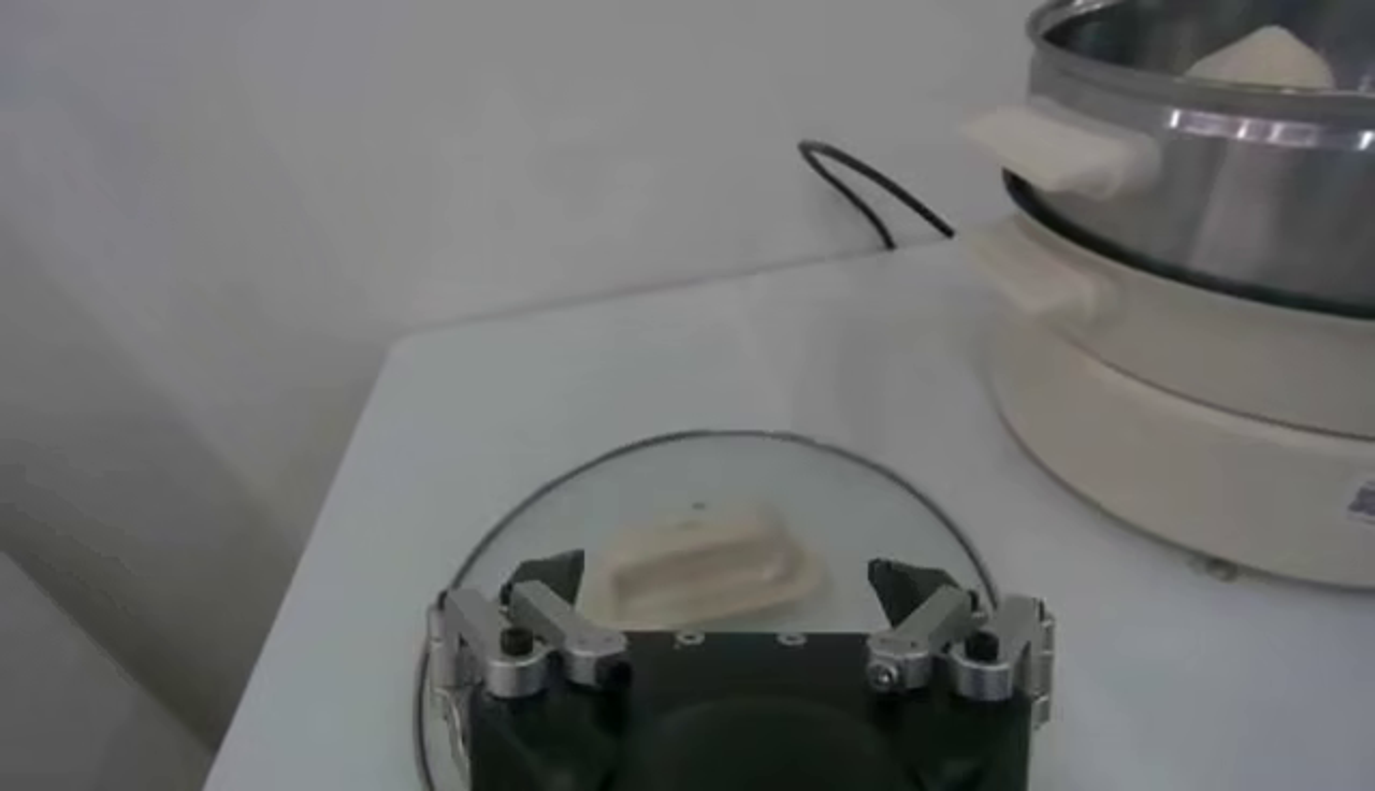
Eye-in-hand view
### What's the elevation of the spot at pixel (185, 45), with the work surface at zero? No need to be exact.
238 mm

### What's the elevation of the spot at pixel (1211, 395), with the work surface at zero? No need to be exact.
93 mm

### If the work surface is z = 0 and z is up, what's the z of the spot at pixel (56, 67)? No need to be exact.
237 mm

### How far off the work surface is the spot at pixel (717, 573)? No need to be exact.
46 mm

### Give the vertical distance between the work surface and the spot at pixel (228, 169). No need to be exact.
155 mm

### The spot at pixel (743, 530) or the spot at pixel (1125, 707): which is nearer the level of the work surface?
the spot at pixel (1125, 707)

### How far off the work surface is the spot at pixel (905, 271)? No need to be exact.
0 mm

